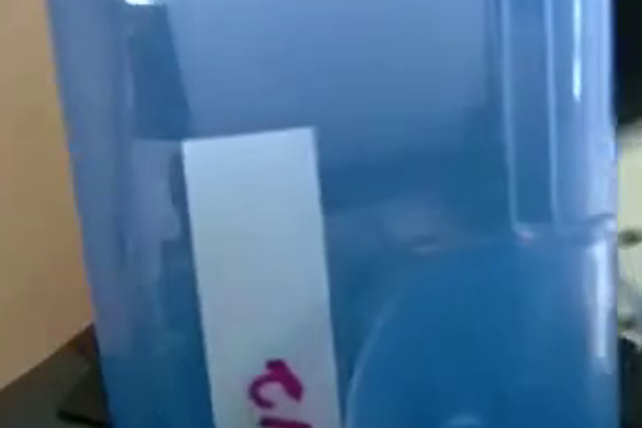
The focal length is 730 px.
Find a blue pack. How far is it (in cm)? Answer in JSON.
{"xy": [328, 152], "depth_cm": 5.6}
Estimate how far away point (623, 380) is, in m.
0.067
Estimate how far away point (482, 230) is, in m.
0.056
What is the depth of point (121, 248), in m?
0.057
